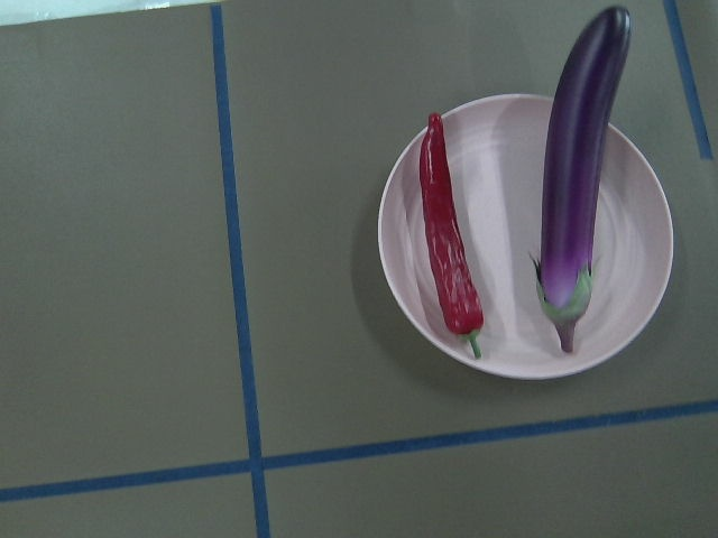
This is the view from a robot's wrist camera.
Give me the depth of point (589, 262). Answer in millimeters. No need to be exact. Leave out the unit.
393
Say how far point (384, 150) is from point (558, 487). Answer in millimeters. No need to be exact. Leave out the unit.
304
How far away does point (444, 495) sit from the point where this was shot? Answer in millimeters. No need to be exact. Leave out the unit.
404
